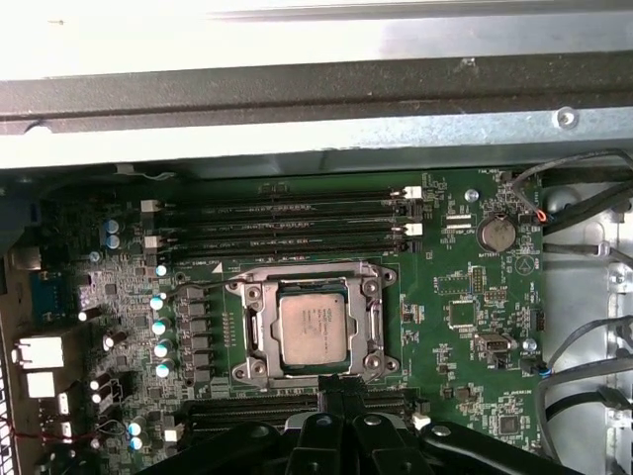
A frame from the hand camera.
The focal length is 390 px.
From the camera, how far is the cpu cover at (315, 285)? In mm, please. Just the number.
235
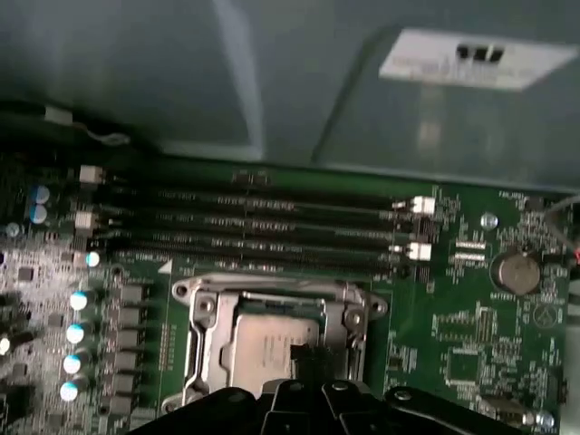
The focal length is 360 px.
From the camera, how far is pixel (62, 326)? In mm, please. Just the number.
169
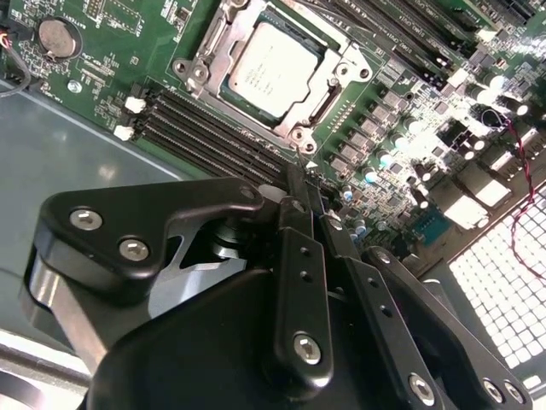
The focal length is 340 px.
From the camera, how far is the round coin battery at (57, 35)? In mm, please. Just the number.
189
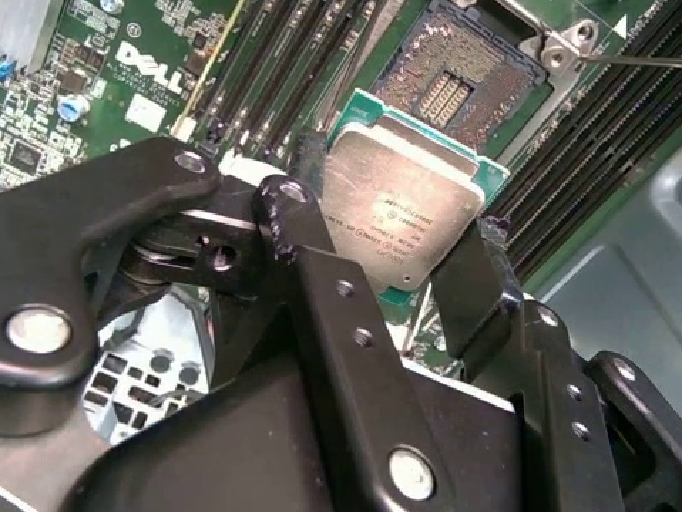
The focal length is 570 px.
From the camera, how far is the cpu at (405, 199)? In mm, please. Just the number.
142
